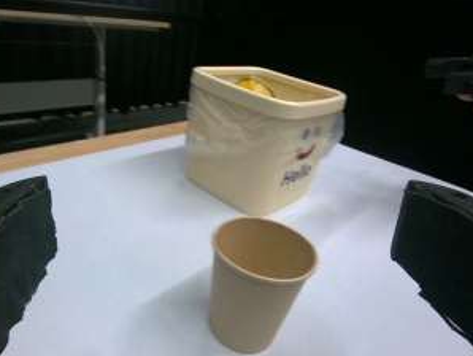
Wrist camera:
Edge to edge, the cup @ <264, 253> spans 2.3 inches.
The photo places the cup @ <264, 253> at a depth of 11.0 inches.
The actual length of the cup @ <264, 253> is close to 3.9 inches.
